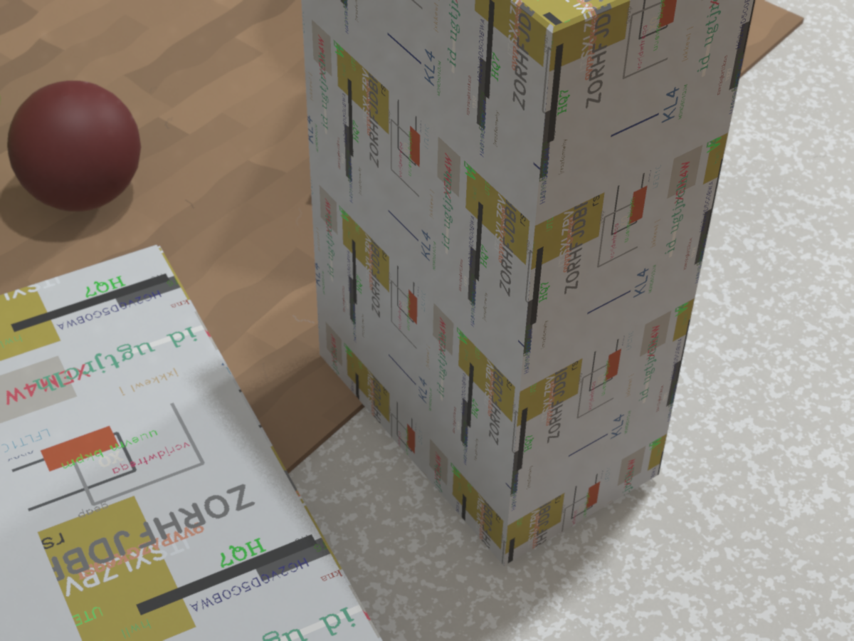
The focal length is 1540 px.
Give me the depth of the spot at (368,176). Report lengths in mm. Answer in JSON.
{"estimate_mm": 400}
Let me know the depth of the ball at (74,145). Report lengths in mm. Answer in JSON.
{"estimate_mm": 500}
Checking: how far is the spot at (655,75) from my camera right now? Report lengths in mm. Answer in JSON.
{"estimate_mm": 330}
